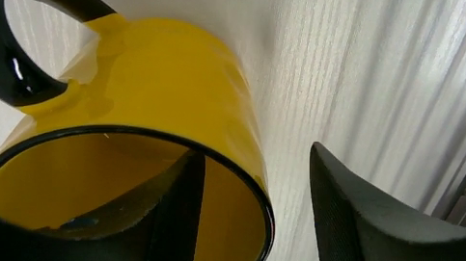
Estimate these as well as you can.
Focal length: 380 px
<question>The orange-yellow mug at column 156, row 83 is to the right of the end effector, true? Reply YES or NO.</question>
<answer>NO</answer>
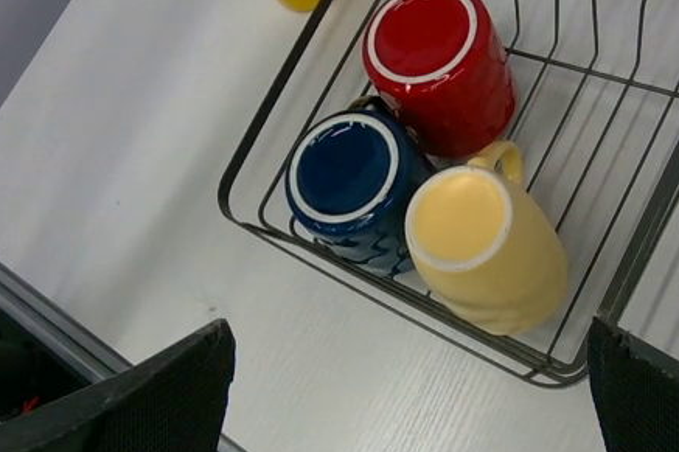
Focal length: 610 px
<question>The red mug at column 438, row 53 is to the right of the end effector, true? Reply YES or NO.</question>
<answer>YES</answer>
